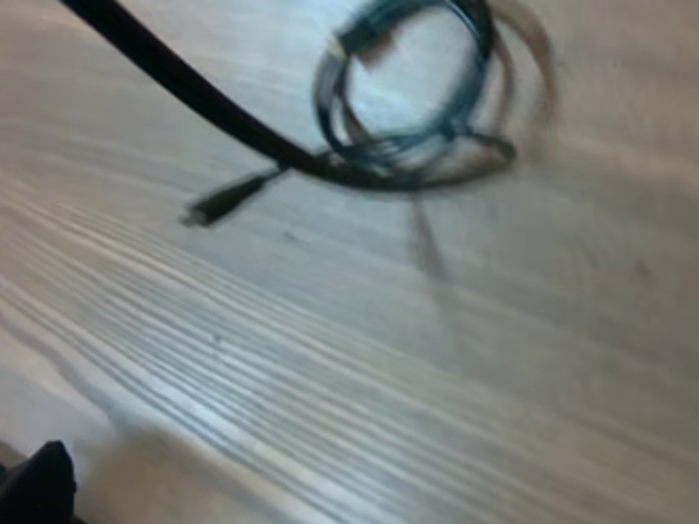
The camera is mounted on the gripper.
The depth of point (558, 415) is 13.8 inches.
The distance from the camera to point (165, 508) comes out to 19.6 inches.
Of the two, point (83, 406) and point (552, 229), the one nearest the camera is point (552, 229).
The camera depth at point (250, 180) is 17.4 inches.
